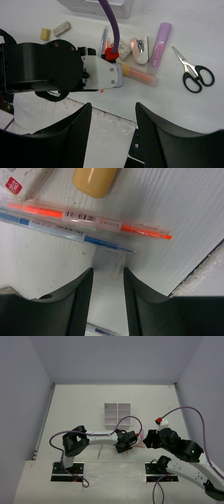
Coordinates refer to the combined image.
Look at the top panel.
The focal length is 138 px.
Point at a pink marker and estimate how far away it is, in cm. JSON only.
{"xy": [159, 49], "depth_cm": 30.6}
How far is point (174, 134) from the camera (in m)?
0.06
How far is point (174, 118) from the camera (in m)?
0.32
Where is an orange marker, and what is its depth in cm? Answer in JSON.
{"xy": [140, 75], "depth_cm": 32.1}
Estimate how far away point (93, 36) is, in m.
0.37
